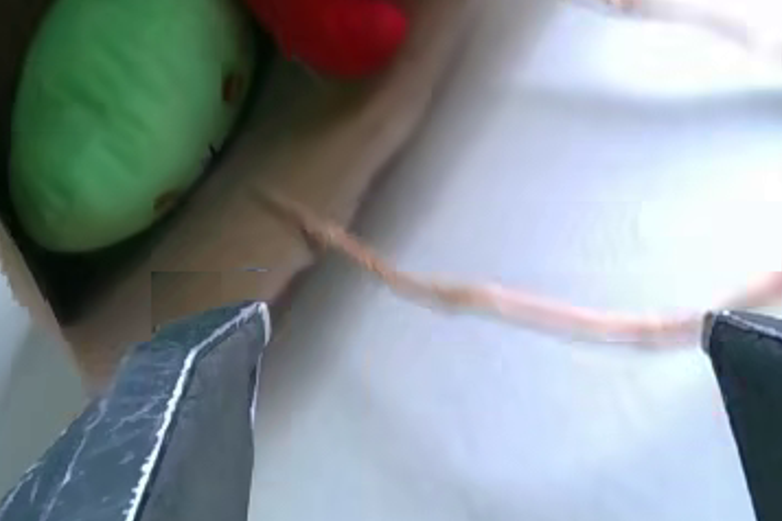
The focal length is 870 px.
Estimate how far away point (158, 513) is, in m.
0.063
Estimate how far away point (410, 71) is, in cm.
21.3
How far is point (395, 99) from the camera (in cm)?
21.1
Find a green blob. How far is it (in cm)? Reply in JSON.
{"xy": [136, 73], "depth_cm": 21.1}
